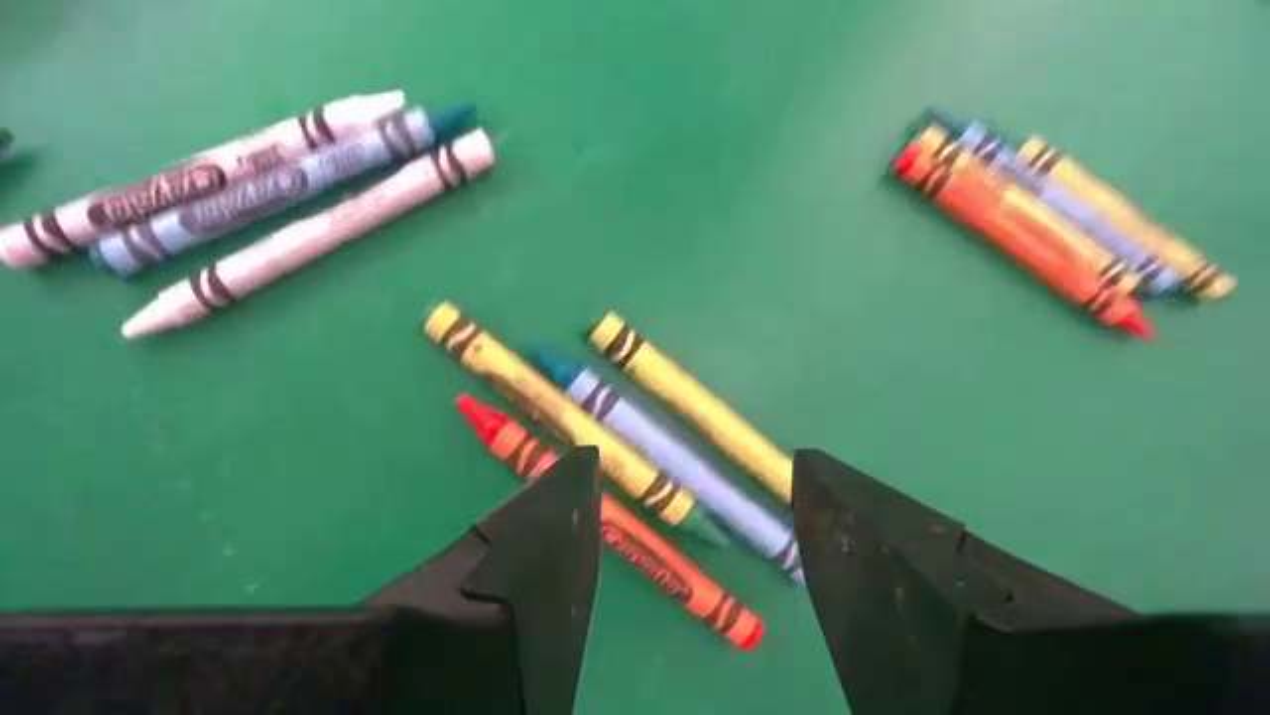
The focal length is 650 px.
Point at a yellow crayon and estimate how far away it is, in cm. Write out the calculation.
Location: (1211, 285)
Edge pixels: (1024, 145), (1225, 294)
Apparent size = sqrt((1225 - 1024)^2 + (294 - 145)^2) = 250 px
Actual size ≈ 7.8 cm
Distance = focal length * actual size / apparent size = 650 * 7.8 / 250 = 20.3 cm
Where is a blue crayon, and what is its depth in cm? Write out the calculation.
Location: (407, 132)
Edge pixels: (98, 264), (469, 106)
Apparent size = sqrt((469 - 98)^2 + (264 - 106)^2) = 403 px
Actual size ≈ 9.2 cm
Distance = focal length * actual size / apparent size = 650 * 9.2 / 403 = 14.8 cm
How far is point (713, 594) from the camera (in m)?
0.156
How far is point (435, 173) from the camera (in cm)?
15.7
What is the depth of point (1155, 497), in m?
0.187
